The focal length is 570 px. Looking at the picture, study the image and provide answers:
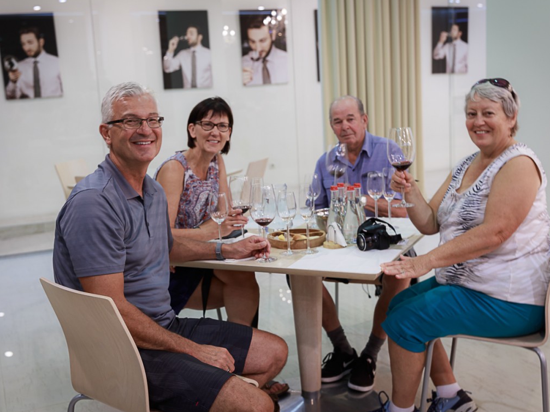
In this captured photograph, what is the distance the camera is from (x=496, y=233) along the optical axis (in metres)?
2.03

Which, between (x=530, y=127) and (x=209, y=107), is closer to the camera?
(x=209, y=107)

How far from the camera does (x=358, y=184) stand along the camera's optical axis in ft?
8.34

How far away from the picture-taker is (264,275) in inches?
187

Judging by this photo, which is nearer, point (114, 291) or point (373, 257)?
point (114, 291)

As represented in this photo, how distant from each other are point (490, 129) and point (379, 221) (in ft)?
1.89

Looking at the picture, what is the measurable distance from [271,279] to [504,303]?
2.80 m

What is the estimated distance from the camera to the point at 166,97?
5259mm

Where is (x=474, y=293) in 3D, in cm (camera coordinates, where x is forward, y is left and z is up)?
(214, -75, -33)

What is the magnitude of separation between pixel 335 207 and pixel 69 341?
116cm

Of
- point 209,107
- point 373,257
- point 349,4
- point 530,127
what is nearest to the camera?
point 373,257

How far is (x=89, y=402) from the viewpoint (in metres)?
2.87

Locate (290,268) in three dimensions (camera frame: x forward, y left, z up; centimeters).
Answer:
(205, -5, -22)

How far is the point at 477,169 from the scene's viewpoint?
2302 mm

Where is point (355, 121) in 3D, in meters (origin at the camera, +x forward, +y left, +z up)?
(3.07, -0.43, 0.45)

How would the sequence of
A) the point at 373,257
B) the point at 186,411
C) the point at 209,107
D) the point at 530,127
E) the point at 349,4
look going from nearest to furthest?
1. the point at 186,411
2. the point at 373,257
3. the point at 209,107
4. the point at 530,127
5. the point at 349,4

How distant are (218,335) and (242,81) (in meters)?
3.79

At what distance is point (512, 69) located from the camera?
3487 millimetres

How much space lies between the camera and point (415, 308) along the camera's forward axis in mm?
2169

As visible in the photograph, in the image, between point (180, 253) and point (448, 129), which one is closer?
point (180, 253)

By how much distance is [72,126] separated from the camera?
5117mm

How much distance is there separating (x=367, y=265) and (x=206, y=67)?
375 cm

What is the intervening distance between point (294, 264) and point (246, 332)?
1.02ft
